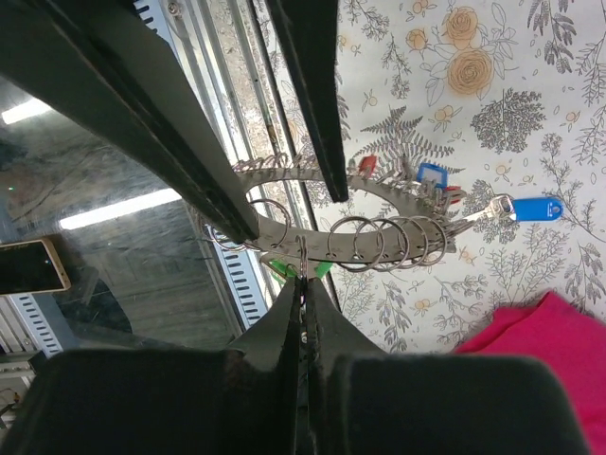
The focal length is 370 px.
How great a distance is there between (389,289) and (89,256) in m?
0.41

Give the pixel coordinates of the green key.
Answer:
[325,268]

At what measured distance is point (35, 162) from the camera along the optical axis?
478 millimetres

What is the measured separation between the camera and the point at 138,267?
1.656 feet

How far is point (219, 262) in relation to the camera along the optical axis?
0.47 m

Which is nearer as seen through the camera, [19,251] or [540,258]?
[540,258]

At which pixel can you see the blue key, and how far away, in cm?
(535, 207), 36.4 cm

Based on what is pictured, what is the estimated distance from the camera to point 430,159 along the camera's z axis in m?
0.38

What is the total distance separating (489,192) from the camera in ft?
1.23

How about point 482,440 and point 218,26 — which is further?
point 218,26

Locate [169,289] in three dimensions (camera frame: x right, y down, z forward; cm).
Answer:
(-18.7, 7.9, 50.7)

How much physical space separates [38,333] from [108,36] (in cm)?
69.1

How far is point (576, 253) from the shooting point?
37.7cm

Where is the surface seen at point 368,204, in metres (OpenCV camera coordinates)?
(0.068, -0.030, 0.404)

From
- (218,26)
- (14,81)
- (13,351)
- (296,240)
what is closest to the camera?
(14,81)

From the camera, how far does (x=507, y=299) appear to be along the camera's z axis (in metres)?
0.41

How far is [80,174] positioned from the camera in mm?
470

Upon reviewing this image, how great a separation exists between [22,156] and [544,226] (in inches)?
24.82

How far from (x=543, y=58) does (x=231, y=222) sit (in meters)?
0.35
